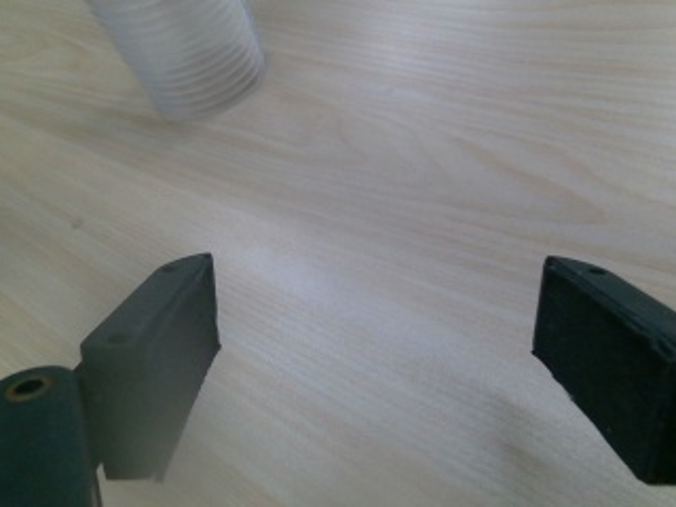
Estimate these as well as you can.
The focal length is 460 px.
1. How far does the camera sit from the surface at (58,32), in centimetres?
Depth: 33.6 centimetres.
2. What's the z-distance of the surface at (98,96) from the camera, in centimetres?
27.5 centimetres or so.
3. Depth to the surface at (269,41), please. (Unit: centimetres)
I'd say 26.9 centimetres.
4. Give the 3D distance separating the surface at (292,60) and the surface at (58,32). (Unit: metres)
I'd say 0.209 metres.
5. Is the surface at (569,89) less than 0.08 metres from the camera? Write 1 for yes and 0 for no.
0
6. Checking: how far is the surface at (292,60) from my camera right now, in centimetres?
I'd say 25.3 centimetres.
